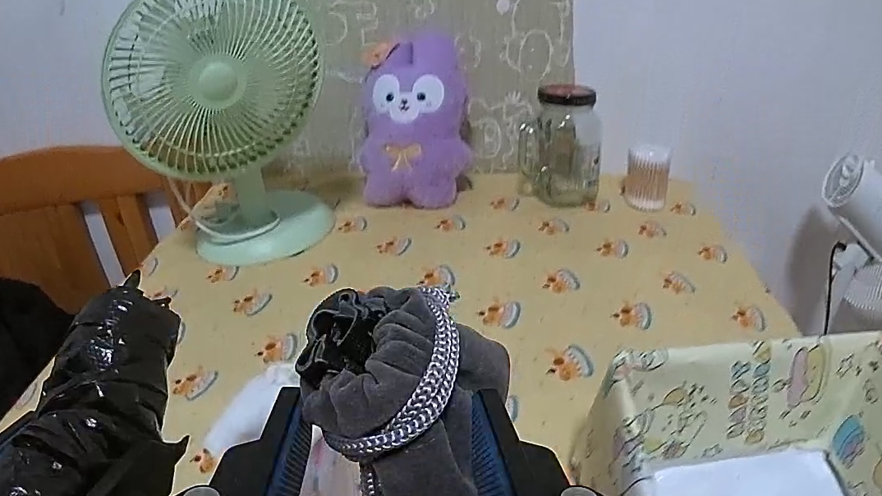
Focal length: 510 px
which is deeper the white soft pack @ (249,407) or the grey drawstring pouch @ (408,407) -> white soft pack
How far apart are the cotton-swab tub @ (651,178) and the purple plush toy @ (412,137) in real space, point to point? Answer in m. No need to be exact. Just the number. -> 0.30
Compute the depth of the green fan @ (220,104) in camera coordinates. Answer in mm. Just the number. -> 418
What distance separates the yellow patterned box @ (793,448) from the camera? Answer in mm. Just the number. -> 230
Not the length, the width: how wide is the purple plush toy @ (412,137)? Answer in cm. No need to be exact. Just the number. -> 13
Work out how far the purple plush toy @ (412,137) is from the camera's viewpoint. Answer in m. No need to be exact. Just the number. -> 0.59
